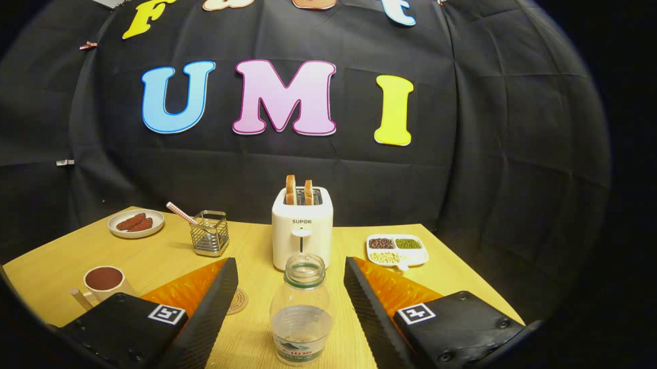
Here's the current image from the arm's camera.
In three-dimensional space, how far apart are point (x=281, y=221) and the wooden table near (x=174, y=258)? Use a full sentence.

The direct distance between point (x=281, y=221) and the wooden table near (x=174, y=258) works out to 30.0 cm.

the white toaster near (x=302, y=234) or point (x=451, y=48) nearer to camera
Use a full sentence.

Comparing the white toaster near (x=302, y=234) and point (x=451, y=48), the smaller distance from the camera belongs to the white toaster near (x=302, y=234).

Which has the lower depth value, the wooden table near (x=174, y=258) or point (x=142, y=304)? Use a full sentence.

Comparing how far the wooden table near (x=174, y=258) and point (x=142, y=304) are from the camera, the nearer is point (x=142, y=304).

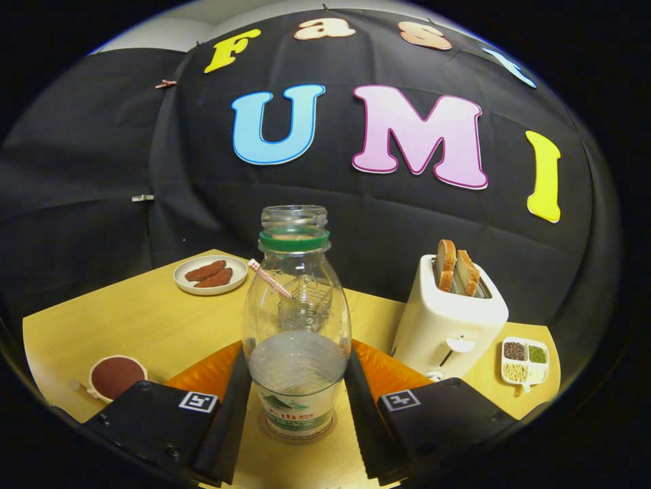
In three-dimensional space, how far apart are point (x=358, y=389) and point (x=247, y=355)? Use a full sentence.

The direct distance between point (x=358, y=389) and point (x=247, y=355) works out to 6.2 cm.

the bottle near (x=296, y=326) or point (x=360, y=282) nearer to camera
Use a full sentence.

Comparing the bottle near (x=296, y=326) and point (x=360, y=282), the smaller distance from the camera belongs to the bottle near (x=296, y=326).

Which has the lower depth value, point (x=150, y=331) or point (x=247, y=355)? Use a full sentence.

Comparing how far point (x=150, y=331) and point (x=247, y=355) are from the camera, the nearer is point (x=247, y=355).

